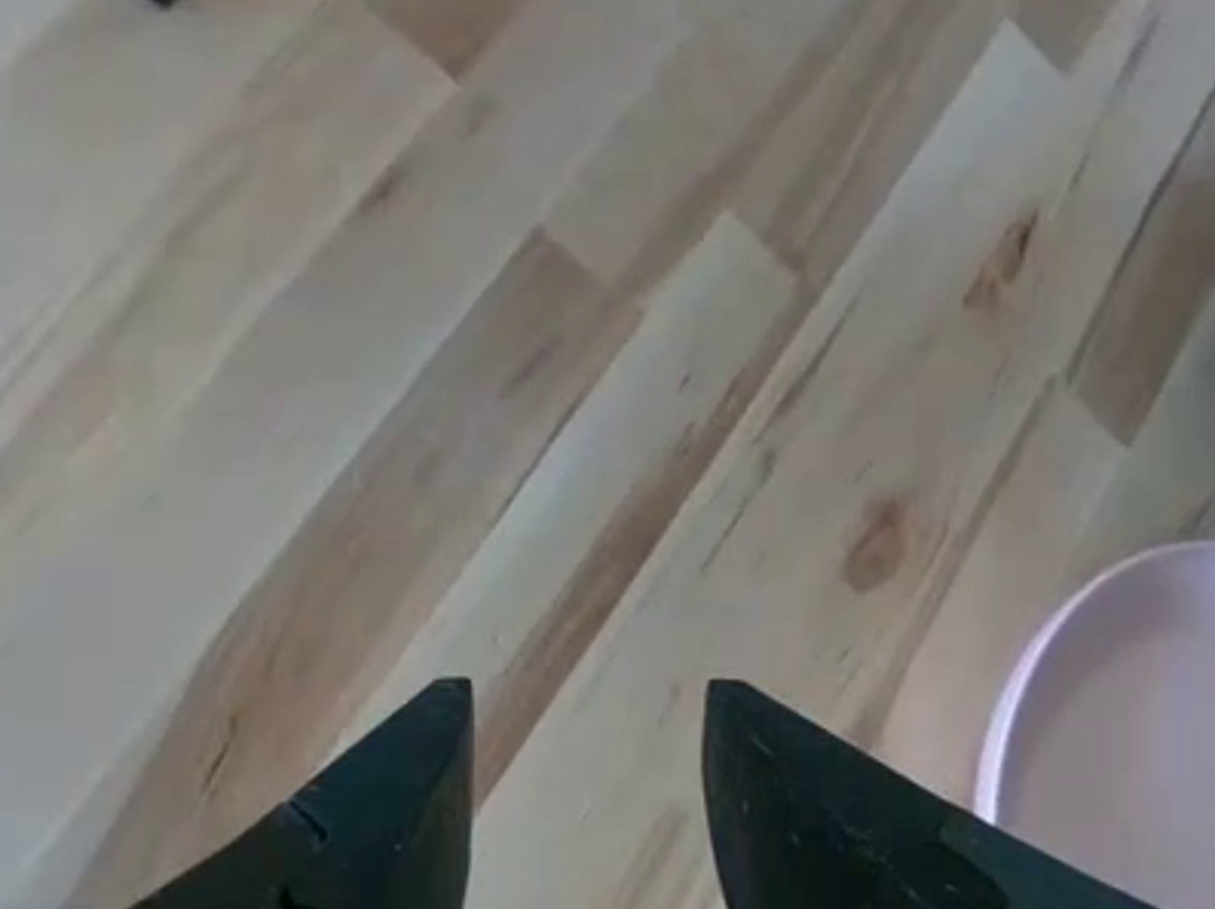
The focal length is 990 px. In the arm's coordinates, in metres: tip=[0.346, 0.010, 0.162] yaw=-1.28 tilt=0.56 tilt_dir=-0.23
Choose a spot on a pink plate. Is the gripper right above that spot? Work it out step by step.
Pink plate: at (1201, 763)
Going straight down, the gripper lands at: (363, 704)
Gap right in the picture ≈ 0.309 m
Gap up in the picture ≈ -0.026 m
Picture right, in the arm's axes = (cos(yaw), sin(yaw)) = (cos(-1.28), sin(-1.28)) = (0.287, -0.958)
Picture up, in the arm's axes = (-sin(yaw), cos(yaw)) = (0.958, 0.287)
Move = gap right × picture right + gap up × picture up = 0.309 × (0.287, -0.958) + (-0.026) × (0.958, 0.287) = (0.064, -0.303) m
New position = tip + move = (0.346, 0.010) + (0.064, -0.303) = (0.410, -0.293) m
Length of the move = √(0.064² + (-0.303)²) = 0.310 m
Lined up (within 0.02 m)? 0.310 ≥ 0.02, so no
